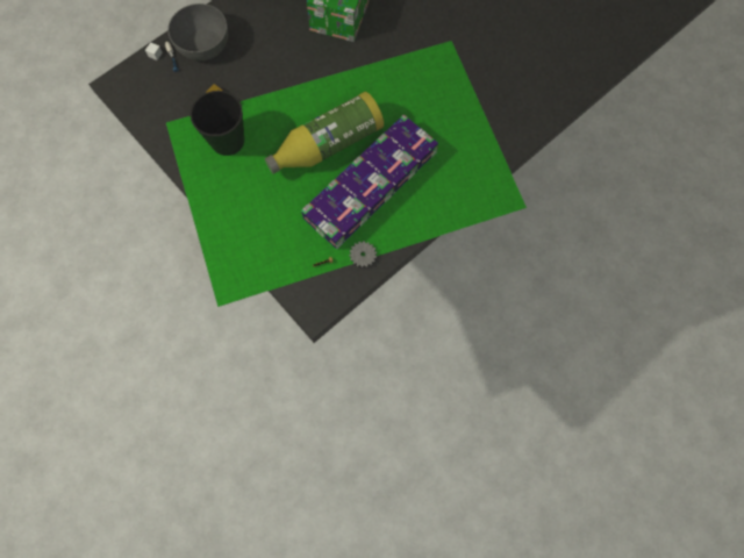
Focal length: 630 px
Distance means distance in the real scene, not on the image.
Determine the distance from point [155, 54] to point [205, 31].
104 mm
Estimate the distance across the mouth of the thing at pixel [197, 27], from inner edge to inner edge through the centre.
103 mm
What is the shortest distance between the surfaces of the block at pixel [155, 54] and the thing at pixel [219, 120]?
188 mm
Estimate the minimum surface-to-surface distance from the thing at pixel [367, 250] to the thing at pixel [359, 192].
17 mm
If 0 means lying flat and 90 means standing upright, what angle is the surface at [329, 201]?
0 degrees
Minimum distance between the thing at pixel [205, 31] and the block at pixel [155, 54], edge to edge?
29 mm
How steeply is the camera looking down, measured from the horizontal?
73 degrees
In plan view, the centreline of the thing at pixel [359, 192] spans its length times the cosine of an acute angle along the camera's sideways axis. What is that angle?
46 degrees
